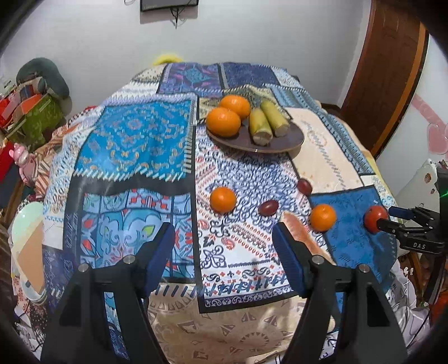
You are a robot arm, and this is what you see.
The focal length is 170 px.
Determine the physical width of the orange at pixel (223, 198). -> 3.3 centimeters
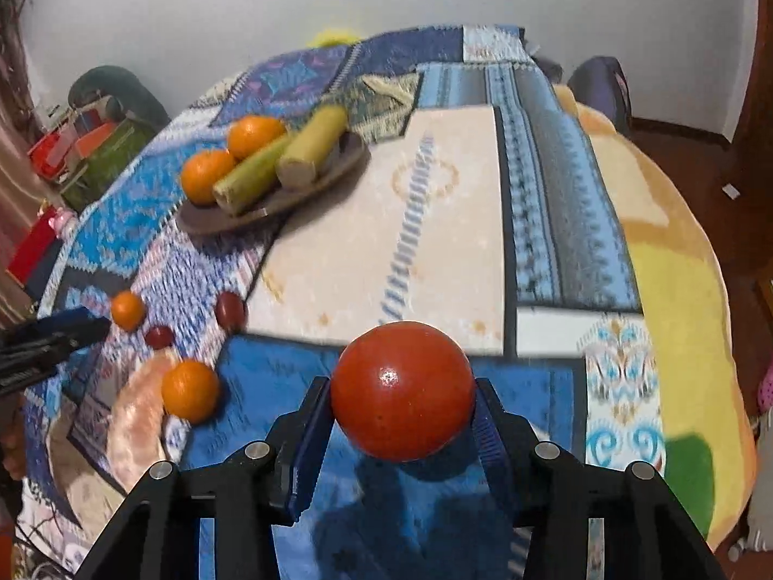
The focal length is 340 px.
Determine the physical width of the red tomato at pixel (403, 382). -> 4.7 centimeters
